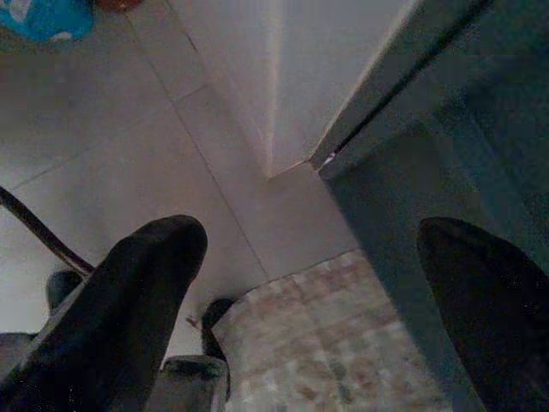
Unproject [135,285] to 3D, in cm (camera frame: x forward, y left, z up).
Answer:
(6.4, 2.6, -1.5)

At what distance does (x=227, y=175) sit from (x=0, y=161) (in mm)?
419

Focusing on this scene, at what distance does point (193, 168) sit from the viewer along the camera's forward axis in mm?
661

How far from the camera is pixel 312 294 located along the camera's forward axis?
2.189 ft

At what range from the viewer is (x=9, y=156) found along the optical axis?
2.106 feet

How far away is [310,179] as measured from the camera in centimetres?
66.8

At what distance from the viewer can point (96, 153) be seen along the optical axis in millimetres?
651

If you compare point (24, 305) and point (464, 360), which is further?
point (24, 305)

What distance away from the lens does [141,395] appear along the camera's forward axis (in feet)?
0.222

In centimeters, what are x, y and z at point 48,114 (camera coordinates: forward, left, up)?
(65.0, 42.5, 16.4)

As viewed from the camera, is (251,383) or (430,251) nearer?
(430,251)

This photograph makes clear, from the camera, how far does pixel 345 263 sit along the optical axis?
0.669m

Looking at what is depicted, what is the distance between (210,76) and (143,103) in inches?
5.40

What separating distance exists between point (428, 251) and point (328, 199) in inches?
22.50

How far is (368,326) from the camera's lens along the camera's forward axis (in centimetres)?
66.1

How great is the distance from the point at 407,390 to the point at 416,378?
2.8 cm

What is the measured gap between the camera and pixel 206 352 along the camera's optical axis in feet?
2.087

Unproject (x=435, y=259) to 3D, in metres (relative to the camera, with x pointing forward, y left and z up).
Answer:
(0.094, -0.044, -0.016)

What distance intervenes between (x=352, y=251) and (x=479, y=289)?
1.985ft

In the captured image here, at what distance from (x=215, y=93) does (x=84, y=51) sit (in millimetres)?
262

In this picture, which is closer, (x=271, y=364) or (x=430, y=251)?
(x=430, y=251)
